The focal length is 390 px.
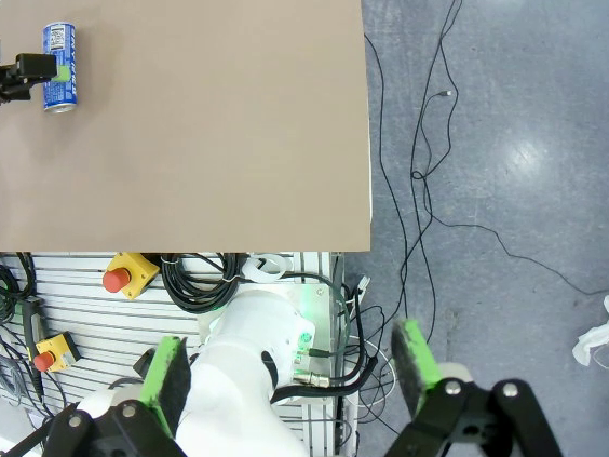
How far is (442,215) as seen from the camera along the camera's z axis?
1.31 metres

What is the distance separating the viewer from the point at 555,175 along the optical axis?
1225 millimetres

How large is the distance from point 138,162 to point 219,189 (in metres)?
0.13

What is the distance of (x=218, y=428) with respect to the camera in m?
0.33

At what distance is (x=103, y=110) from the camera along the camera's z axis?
19.31 inches

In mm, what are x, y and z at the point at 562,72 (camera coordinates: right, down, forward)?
(965, -580, 1147)

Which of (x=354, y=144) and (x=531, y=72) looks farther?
(x=531, y=72)

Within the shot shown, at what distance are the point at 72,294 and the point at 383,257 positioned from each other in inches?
39.76

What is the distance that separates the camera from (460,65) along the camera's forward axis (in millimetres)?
1206

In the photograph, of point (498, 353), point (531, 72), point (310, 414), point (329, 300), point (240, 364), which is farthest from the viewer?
point (498, 353)

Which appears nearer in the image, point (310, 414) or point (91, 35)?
point (91, 35)

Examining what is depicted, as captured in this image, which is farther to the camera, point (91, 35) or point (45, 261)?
point (45, 261)

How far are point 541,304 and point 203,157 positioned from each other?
1.41 m

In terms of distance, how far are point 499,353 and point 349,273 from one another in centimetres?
70.9

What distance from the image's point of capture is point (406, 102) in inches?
49.55

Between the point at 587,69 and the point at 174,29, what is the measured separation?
1.47 meters

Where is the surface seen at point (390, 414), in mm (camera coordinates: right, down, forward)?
(348, 747, 1421)

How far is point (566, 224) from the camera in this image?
4.098 ft

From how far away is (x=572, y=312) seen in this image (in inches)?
51.29

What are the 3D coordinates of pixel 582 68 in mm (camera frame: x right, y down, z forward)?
(1067, -611, 1127)

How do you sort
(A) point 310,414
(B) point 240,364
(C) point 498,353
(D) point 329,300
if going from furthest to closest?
(C) point 498,353
(A) point 310,414
(D) point 329,300
(B) point 240,364

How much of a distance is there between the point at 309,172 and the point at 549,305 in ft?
4.37

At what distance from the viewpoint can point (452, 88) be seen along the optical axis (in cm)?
122.6
